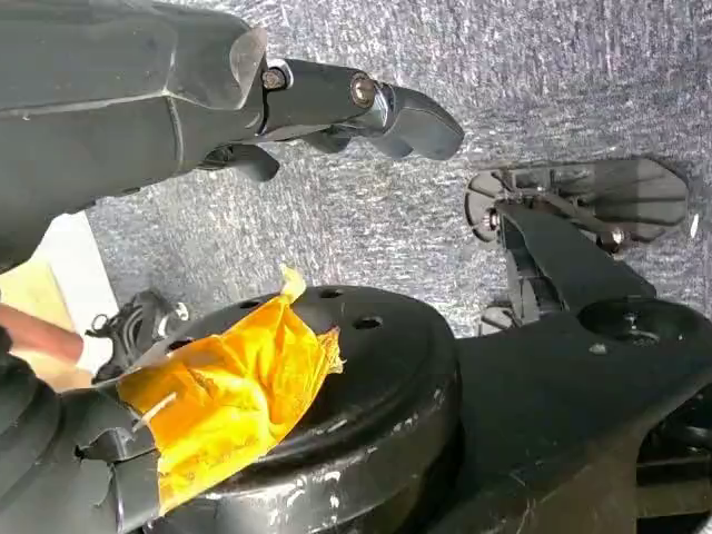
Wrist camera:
The surface at (458, 168) is more remote from the camera than the surface at (651, 325) by 48 cm.
Between the surface at (523, 365) and the surface at (365, 246), the one that comes first in depth is the surface at (523, 365).
The surface at (494, 507) has a depth from the camera of 14 cm.
Looking through the camera, the surface at (303, 493) is about 11 cm away.
From the lens, the surface at (388, 454) is about 12 cm away.
In the real scene, the surface at (523, 365) and the surface at (303, 493) are separated by 13 cm, point to point.
Taking depth into account, the surface at (388, 454) and the surface at (651, 325) are 19 cm apart.
